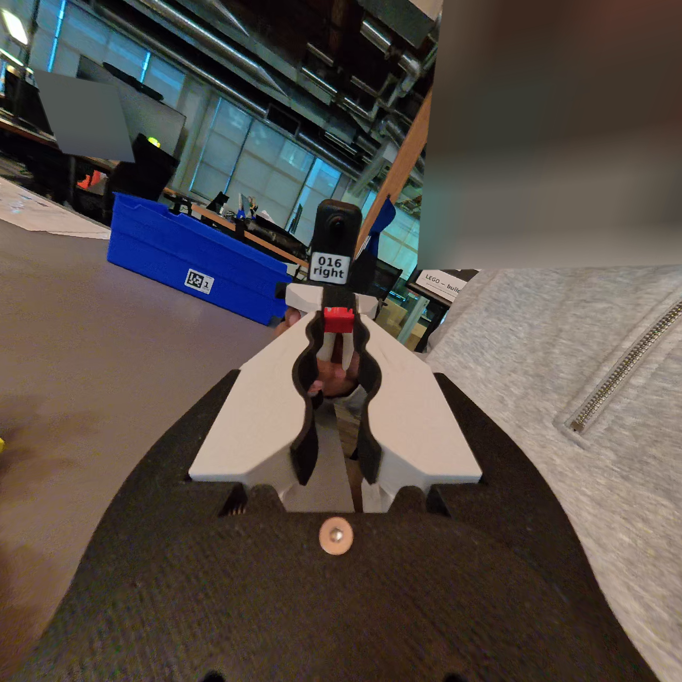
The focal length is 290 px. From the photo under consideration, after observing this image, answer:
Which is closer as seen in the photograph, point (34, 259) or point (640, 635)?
point (640, 635)

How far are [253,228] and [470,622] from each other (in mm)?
1826

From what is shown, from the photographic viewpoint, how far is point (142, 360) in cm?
26.8

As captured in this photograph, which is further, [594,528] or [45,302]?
[45,302]

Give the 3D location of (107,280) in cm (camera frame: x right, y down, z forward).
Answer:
(-31.4, -8.2, 38.5)

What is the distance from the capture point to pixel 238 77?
4842mm

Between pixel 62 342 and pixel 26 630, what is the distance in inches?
8.22

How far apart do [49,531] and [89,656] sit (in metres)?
0.137

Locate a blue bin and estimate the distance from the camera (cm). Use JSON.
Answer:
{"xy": [191, 254], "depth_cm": 45.8}

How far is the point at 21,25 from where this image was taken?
12.155 ft

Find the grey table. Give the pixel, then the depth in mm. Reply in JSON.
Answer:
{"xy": [92, 350], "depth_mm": 245}

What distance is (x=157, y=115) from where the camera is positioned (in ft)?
15.700

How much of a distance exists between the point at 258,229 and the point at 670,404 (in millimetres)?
1767

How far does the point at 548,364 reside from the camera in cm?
21.8

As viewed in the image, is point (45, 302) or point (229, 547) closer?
point (229, 547)

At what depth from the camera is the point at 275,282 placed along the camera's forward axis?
1.632 ft

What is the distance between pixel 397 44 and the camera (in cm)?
241.2

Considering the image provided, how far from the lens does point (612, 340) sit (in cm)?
19.2

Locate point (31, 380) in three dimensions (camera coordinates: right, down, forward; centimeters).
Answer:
(-20.7, 2.6, 19.2)
